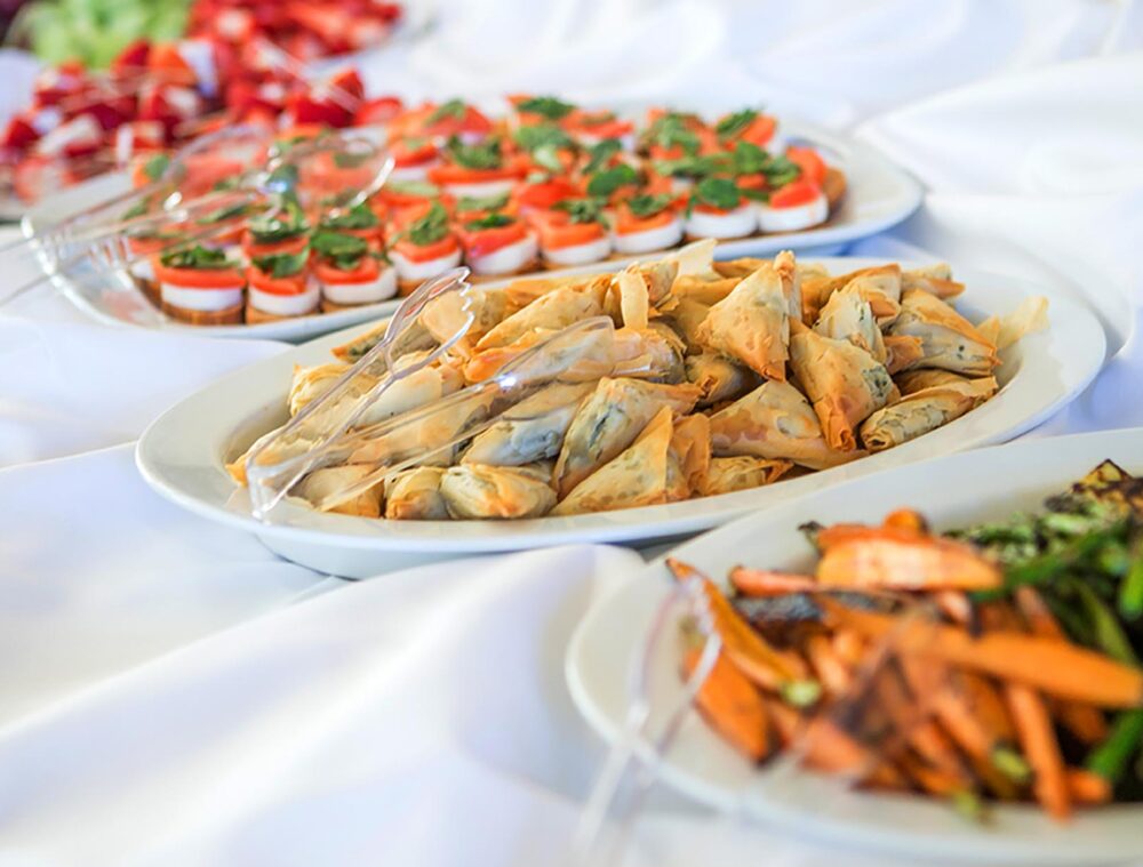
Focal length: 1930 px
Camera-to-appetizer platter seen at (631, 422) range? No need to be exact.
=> 81 cm
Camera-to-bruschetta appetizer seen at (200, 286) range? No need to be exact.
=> 112 cm
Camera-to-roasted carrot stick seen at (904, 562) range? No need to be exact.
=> 65 cm
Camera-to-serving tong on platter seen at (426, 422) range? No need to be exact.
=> 82 cm
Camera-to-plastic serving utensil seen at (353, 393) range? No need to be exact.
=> 85 cm
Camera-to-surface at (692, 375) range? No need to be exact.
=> 86 cm
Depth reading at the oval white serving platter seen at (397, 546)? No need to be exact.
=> 77 cm
